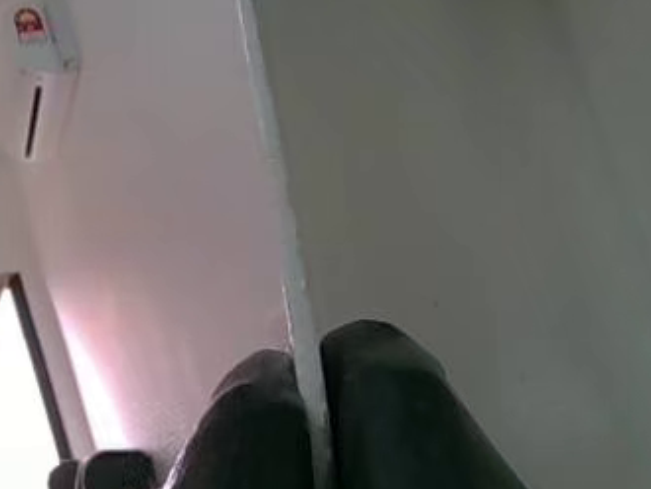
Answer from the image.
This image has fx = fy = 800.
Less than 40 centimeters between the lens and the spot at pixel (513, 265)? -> Yes.
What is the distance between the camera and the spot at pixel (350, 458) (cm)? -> 6.8
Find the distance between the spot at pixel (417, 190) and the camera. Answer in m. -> 0.171
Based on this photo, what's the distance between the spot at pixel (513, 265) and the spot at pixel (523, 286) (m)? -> 0.005
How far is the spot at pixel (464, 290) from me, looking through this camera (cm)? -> 16.2
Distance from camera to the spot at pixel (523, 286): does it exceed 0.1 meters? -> Yes.
